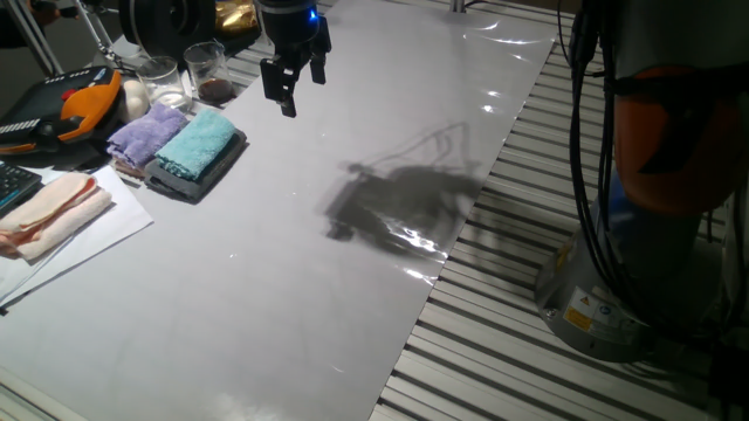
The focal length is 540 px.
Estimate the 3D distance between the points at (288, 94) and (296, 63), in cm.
4.4
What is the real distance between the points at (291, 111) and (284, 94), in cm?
3.6
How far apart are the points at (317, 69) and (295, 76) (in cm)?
8.9
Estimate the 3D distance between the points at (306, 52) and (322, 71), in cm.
6.7
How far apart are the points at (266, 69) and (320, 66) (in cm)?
12.7
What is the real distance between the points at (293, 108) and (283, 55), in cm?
8.4
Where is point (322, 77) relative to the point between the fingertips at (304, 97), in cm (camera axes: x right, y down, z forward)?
2.6, -3.4, 1.2
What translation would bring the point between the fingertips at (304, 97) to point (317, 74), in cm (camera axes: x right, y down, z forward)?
1.9, -3.9, 1.2
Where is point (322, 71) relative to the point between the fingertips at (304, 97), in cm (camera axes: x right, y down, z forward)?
2.7, -4.1, 0.3
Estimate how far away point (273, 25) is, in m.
0.712
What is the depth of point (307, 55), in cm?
78.6
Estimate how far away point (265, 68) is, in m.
0.731
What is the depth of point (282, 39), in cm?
72.3
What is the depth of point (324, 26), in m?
0.802
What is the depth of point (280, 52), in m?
0.740
